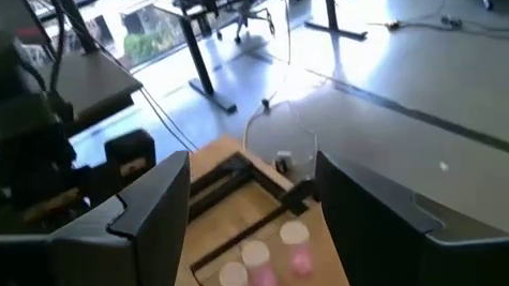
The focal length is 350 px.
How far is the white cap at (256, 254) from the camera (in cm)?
33.8
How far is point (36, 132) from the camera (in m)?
0.278
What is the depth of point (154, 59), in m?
3.668
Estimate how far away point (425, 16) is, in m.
2.816
